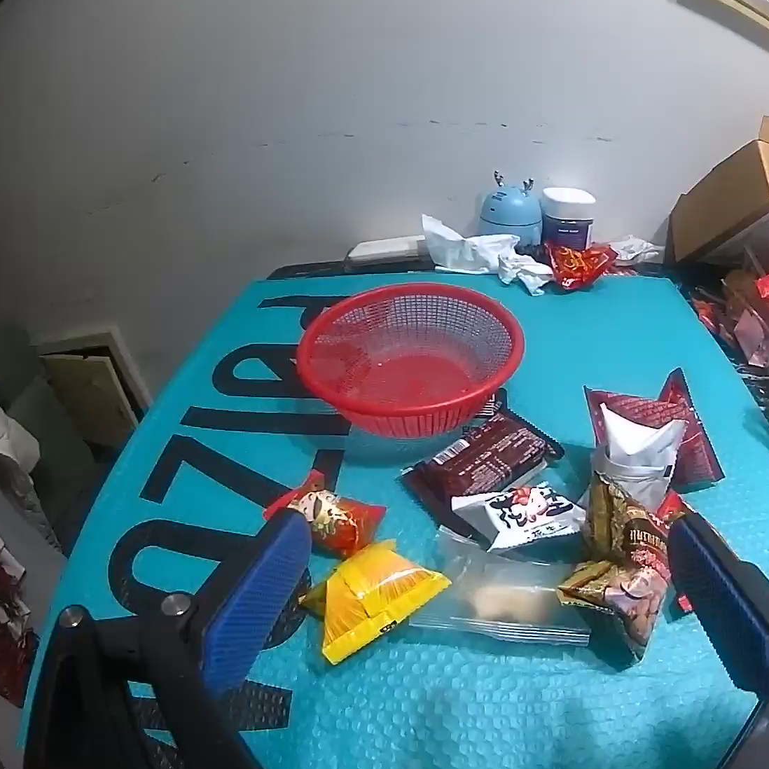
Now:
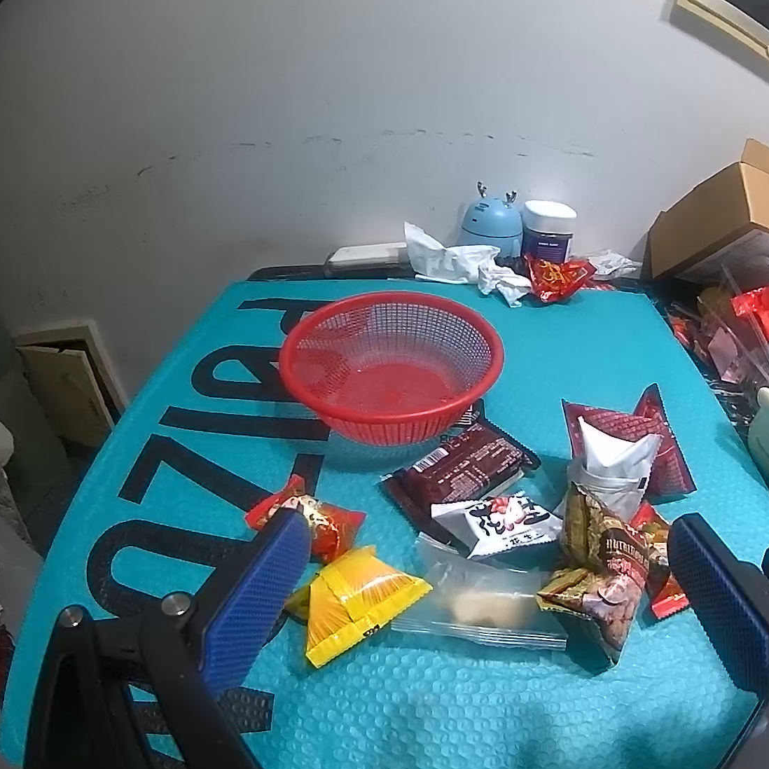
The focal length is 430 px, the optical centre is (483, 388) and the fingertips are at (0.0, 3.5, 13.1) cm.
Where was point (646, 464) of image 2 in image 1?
[671, 452]
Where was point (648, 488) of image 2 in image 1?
[674, 476]
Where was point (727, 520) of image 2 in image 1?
[755, 508]
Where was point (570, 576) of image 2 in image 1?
[593, 569]
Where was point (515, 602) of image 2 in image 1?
[535, 597]
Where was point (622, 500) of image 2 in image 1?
[647, 489]
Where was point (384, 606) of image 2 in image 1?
[401, 601]
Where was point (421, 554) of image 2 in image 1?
[442, 548]
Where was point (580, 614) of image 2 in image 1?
[603, 608]
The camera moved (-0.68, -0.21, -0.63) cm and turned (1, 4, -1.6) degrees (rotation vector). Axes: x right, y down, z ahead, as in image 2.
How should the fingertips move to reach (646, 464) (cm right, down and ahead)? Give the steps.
In image 1: (671, 452)
Lens distortion: too large to triangulate
Estimated depth ≈ 25.0 cm
Right of the camera ≈ 10.1 cm
Down from the camera ≈ 4.7 cm
Offset = (right, down, depth) - fingertips = (10.1, 4.7, 25.0) - (0.0, 3.5, 13.1) = (10.1, 1.2, 11.9) cm
Between the fingers? no
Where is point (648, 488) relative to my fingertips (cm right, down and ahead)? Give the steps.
In image 1: (674, 476)
Lens distortion: too large to triangulate
Estimated depth ≈ 29.8 cm
Right of the camera ≈ 12.3 cm
Down from the camera ≈ 7.5 cm
Offset = (right, down, depth) - fingertips = (12.3, 7.5, 29.8) - (0.0, 3.5, 13.1) = (12.3, 4.0, 16.7) cm
Between the fingers? no
